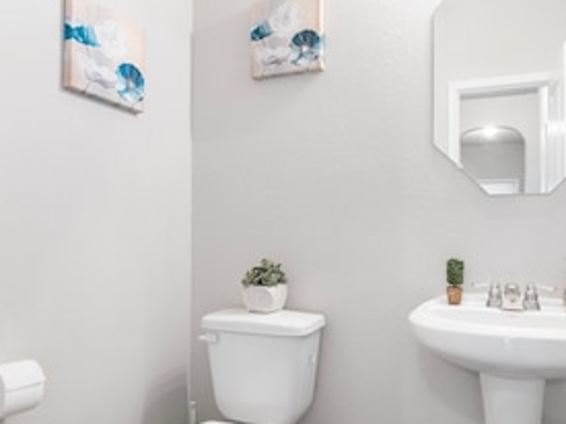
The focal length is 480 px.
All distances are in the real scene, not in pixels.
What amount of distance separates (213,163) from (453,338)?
1186 millimetres

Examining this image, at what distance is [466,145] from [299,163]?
59 cm

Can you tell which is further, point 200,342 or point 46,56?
point 200,342

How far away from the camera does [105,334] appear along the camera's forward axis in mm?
1603

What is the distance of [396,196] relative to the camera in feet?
5.24

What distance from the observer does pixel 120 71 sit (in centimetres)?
165

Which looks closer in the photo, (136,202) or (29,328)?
(29,328)

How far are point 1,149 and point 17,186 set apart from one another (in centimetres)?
10

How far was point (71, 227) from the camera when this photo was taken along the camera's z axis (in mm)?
1510

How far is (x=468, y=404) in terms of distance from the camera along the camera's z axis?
57.6 inches

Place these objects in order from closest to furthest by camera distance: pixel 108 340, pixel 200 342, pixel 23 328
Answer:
pixel 23 328 → pixel 108 340 → pixel 200 342

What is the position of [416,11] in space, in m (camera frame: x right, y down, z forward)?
(0.46, -0.67, 1.60)

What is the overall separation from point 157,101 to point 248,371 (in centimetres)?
102

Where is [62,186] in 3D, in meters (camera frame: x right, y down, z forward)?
(-0.63, -0.07, 1.49)

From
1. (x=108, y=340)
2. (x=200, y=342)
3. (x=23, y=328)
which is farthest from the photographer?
(x=200, y=342)

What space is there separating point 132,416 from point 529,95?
1.69 metres

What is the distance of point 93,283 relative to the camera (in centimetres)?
157

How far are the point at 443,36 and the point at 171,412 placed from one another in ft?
5.46

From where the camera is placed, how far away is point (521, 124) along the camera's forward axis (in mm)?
1449

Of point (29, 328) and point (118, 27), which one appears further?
point (118, 27)

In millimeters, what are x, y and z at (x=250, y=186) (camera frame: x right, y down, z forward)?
(-110, -93, 1871)

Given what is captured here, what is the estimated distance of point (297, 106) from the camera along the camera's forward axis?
5.86 ft

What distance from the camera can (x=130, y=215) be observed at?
172 cm
